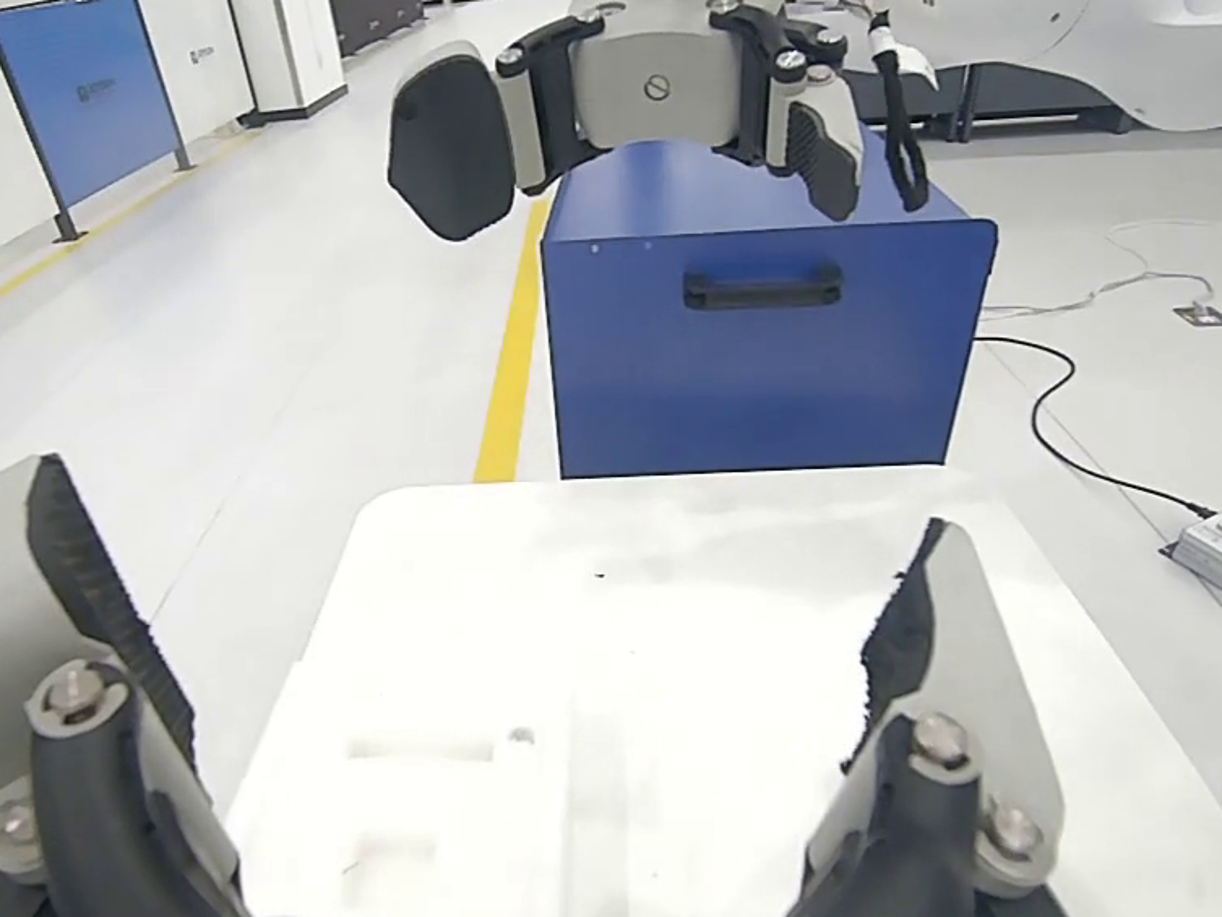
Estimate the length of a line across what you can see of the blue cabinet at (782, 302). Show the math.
Actual size: about 40.1 cm
Opposite edges: (548, 312), (984, 294)
Size in the image = sqrt((984 - 548)^2 + (312 - 294)^2) = 436 px
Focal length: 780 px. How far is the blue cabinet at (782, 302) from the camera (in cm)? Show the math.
Depth = focal length * actual size / size in the image = 780 * 40.1 / 436 = 71.7 cm
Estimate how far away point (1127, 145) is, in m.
3.561
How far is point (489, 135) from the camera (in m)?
0.251
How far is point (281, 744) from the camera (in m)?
0.502
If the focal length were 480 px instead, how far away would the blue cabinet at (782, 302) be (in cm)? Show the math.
Depth = focal length * actual size / size in the image = 480 * 40.1 / 436 = 44.1 cm
